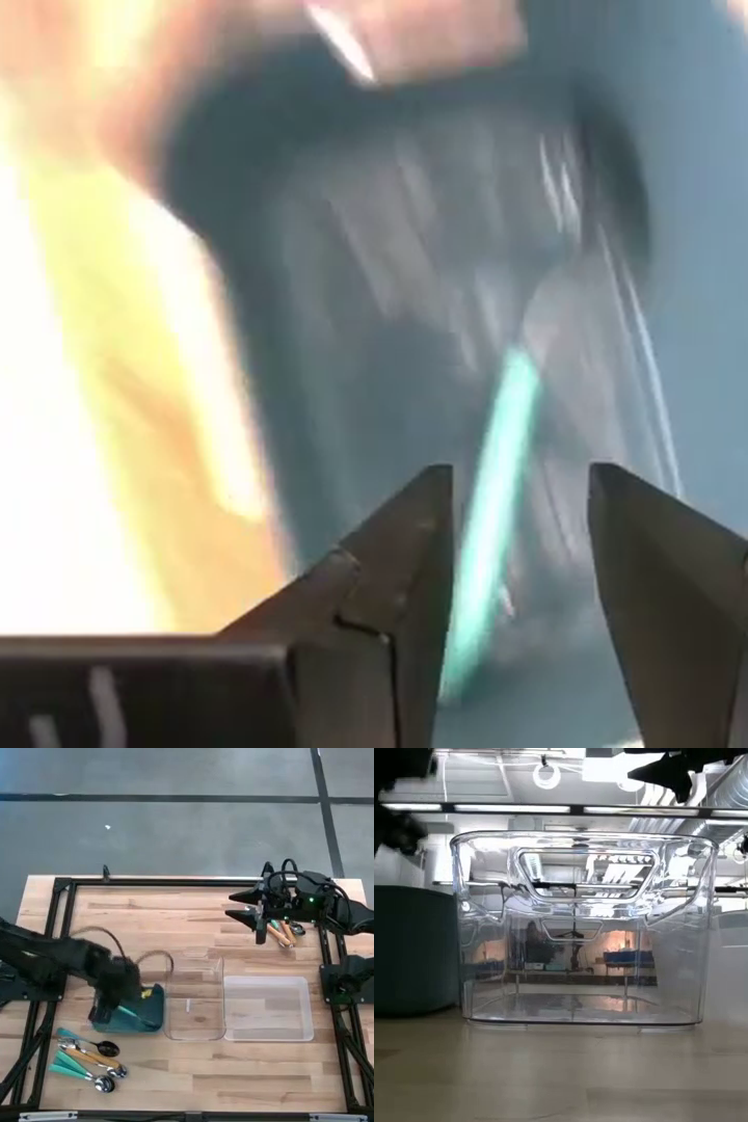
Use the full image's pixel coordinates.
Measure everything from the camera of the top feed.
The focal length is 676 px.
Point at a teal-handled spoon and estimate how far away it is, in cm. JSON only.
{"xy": [511, 406], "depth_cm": 22.8}
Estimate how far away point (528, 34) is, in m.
0.23
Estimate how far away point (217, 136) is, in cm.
21.9
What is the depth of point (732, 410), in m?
0.23
